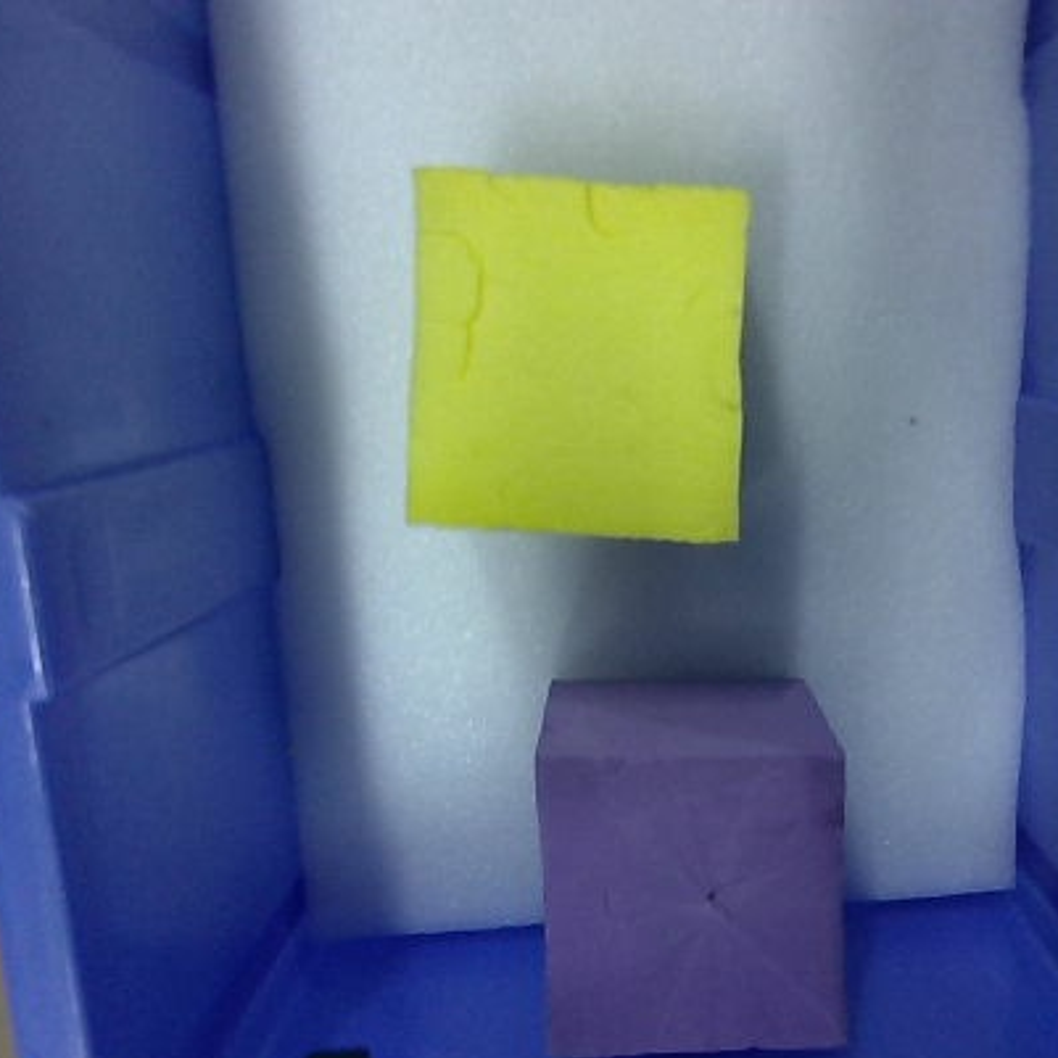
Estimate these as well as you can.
**Question:** Tell me the width of the yellow block at pixel [579, 352] in the real world.
**Answer:** approx. 0.059m

**Question:** Work out which of the white foam liner at pixel [930, 531] and the purple block at pixel [695, 903] is closer to the camera.
**Answer:** the purple block

**Question:** What is the true length of the purple block at pixel [695, 903], not its size in pixels?
**Answer:** approx. 0.080m

